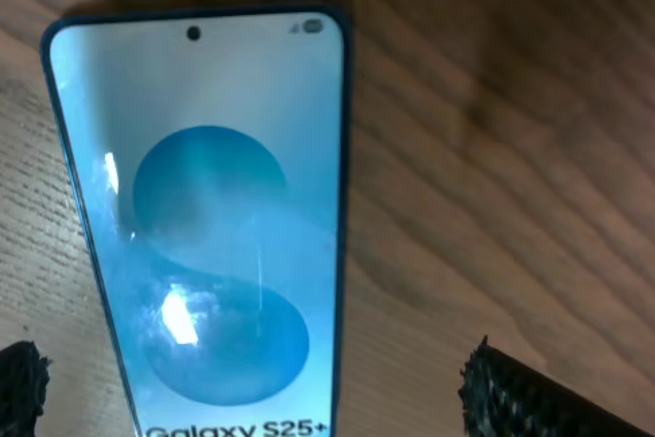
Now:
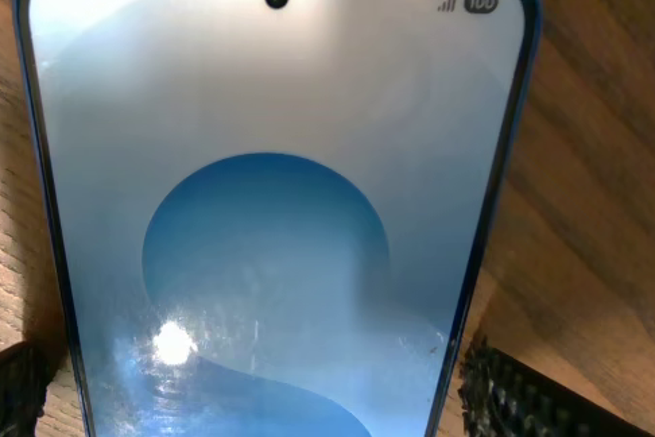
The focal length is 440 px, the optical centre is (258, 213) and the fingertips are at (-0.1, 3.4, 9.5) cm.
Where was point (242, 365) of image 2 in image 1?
[207, 269]
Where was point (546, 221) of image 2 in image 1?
[395, 156]
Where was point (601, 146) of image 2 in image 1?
[419, 103]
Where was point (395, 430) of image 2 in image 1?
[313, 303]
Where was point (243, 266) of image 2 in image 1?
[195, 197]
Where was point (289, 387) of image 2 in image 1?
[240, 282]
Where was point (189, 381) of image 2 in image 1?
[173, 282]
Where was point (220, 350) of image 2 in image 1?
[188, 257]
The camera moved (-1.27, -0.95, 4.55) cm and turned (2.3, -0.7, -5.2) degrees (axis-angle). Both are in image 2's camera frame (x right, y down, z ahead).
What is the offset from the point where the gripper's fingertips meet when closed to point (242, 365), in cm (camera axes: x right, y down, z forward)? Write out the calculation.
Match in image 1: (207, 269)
Lens distortion: small
Corrected for the turn = (207, 269) rotated by (-2.3, 0.7, 5.2) degrees = (206, 282)
Disparity in y = 282 - 365 = -83 px
Pixels from centre = 282 - 213 = 69 px
Depth = (focal length · move down - pixels from centre · move ahead) / disparity = (440 · (-0.95) - 69 · 4.55) / (-83) = (-418 - 313.95) / (-83) = -731.95 / (-83) = 8.8 cm
Right of the camera = (x - centre x) · depth / focal length = (242 - 258) · 8.8 / 440 = -0.3 cm
Down from the camera = (y - centre y) · depth / focal length = (365 - 213) · 8.8 / 440 = 3.0 cm
Offset = (right, down, depth) - fingertips = (-0.3, 3.0, 8.8) - (-0.1, 3.4, 9.5) = (-0.2, -0.4, -0.7) cm
If I closed now, would that point be between the fingertips? yes
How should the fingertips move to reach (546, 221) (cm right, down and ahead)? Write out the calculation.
Match in image 1: (395, 156)
Lens distortion: small
Corrected for the turn = (395, 156) rotated by (-2.3, 0.7, 5.2) degrees = (404, 187)
Disparity in x = 404 - 546 = -142 px
Pixels from centre = 404 - 258 = 146 px
Depth = (focal length · move right - pixels from centre · move ahead) / disparity = (440 · (-1.27) - 146 · 4.55) / (-142) = (-558.8 - 664.3) / (-142) = -1223.1 / (-142) = 8.6 cm
Right of the camera = (x - centre x) · depth / focal length = (546 - 258) · 8.6 / 440 = 5.6 cm
Down from the camera = (y - centre y) · depth / focal length = (221 - 213) · 8.6 / 440 = 0.2 cm
Offset = (right, down, depth) - fingertips = (5.6, 0.2, 8.6) - (-0.1, 3.4, 9.5) = (5.7, -3.2, -0.9) cm
If I closed now, would that point be between the fingertips? no
